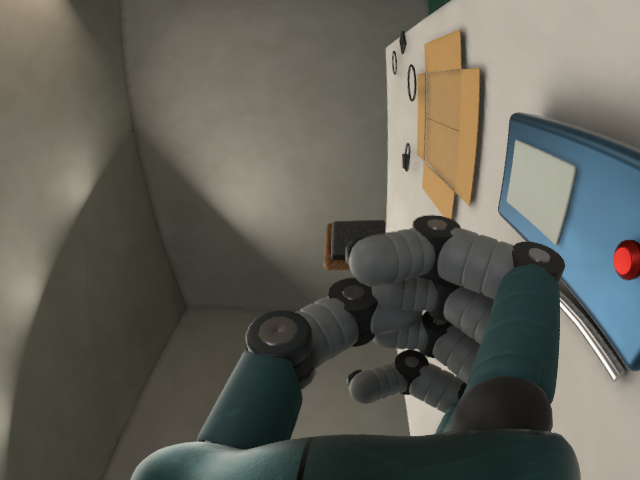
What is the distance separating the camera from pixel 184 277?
143.70 inches

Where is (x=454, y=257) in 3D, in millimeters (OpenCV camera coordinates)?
(39, 5, 82)

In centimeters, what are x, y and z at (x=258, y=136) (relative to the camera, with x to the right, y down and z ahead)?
(-59.5, -100.2, 274.5)

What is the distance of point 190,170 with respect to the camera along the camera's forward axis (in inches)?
115.69

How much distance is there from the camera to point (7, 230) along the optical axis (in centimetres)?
124.1

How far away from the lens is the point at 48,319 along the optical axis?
1571mm

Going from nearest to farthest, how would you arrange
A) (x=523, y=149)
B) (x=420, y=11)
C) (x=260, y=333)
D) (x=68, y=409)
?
(x=260, y=333) < (x=523, y=149) < (x=68, y=409) < (x=420, y=11)

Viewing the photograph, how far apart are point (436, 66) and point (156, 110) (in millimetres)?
3116

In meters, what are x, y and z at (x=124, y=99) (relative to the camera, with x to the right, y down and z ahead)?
(-2.072, -1.489, 2.464)

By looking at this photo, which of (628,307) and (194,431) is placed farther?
(194,431)

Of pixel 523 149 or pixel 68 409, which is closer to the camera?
pixel 523 149

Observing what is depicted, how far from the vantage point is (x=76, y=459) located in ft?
4.694

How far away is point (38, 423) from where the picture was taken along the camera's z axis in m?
1.203

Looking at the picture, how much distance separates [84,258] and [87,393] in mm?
1205

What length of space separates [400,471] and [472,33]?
401mm

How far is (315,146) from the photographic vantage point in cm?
277.1

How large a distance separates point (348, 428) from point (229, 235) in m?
2.375

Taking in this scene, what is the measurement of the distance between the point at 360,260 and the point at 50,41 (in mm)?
2968

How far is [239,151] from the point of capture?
2825mm

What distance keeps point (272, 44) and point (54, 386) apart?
344.7 centimetres

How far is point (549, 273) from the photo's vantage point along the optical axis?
0.062 metres

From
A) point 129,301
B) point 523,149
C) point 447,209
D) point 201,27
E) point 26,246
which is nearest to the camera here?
point 523,149

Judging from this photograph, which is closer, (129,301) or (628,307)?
(628,307)
